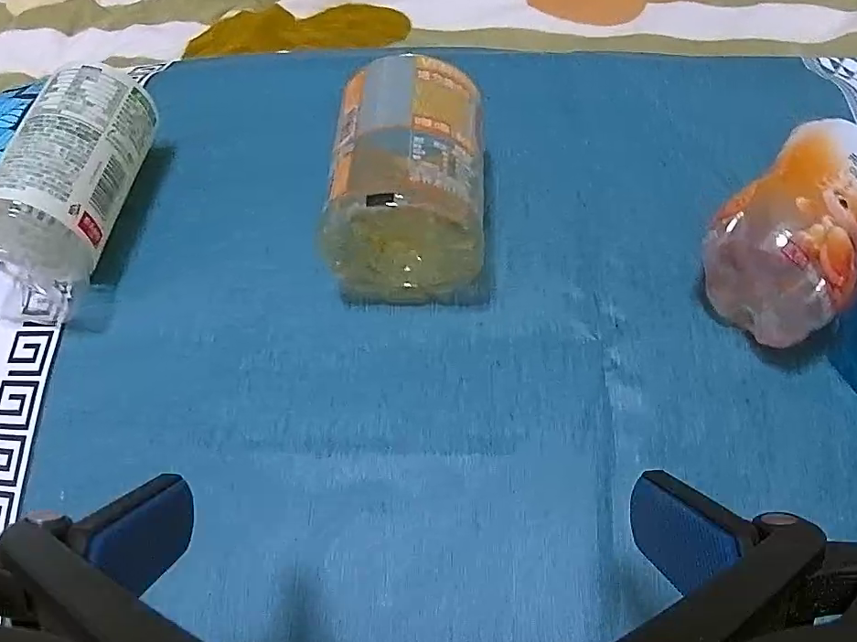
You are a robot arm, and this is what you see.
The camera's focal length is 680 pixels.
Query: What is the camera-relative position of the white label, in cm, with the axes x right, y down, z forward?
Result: (-14.0, -6.0, 24.2)
